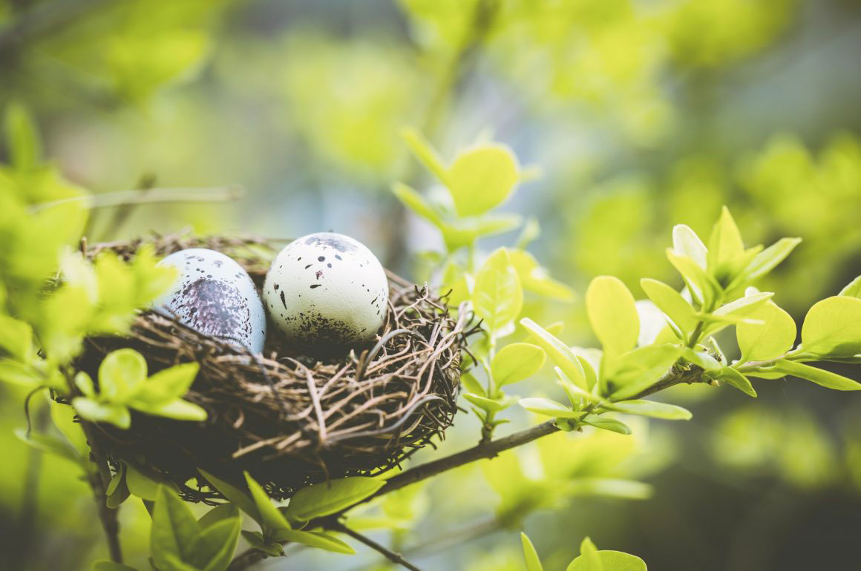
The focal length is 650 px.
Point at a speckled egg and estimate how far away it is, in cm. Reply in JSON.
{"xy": [326, 291], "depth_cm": 14.5}
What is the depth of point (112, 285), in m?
0.089
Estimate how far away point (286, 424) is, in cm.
11.0
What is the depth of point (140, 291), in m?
0.091
